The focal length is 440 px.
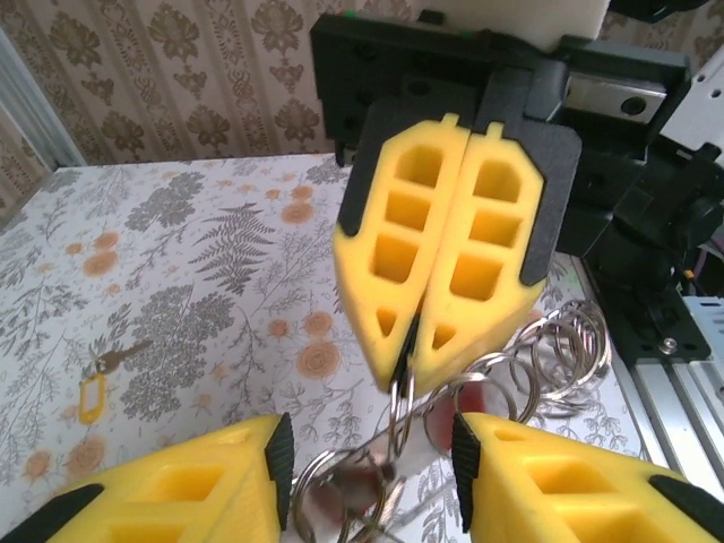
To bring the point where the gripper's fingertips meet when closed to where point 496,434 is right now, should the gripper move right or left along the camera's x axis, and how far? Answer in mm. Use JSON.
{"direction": "right", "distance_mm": 22}

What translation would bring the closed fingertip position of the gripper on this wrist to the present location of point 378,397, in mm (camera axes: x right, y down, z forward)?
(9, 71, 277)

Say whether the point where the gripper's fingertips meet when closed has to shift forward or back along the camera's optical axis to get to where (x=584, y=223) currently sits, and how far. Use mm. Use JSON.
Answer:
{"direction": "forward", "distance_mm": 53}

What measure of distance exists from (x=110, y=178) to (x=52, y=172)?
0.366 feet

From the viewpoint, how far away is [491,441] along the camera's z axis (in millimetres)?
75

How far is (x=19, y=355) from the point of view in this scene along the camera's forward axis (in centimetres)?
43.2

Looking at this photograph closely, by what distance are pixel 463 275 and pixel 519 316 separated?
16mm

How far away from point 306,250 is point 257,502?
44.3 cm

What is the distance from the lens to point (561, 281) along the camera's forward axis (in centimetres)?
44.2

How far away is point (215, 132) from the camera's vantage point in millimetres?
689

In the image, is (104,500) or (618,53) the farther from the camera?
(618,53)

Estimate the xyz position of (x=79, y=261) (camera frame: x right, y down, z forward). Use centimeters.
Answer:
(-34.1, -1.2, 52.1)

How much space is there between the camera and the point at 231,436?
0.260 ft

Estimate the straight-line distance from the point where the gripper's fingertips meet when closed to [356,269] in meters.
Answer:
0.04

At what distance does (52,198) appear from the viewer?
62.0cm

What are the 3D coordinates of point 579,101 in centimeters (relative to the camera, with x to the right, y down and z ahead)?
(6.0, -4.8, 12.3)

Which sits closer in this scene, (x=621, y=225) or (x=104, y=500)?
(x=104, y=500)

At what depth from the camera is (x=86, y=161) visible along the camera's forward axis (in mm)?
740

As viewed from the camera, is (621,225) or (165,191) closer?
(621,225)

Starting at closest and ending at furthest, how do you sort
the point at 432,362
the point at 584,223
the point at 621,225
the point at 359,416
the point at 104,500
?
the point at 104,500 < the point at 432,362 < the point at 584,223 < the point at 359,416 < the point at 621,225

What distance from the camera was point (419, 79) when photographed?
0.12 meters

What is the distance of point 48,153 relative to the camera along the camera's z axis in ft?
2.28

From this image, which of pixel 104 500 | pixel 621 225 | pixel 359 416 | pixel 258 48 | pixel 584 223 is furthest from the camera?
pixel 258 48

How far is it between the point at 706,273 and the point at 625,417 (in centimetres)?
20.5

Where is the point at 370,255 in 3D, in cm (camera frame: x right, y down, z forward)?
(0.1, -0.4, 10.4)

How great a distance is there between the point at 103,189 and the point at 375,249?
65.3 cm

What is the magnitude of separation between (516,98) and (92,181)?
699mm
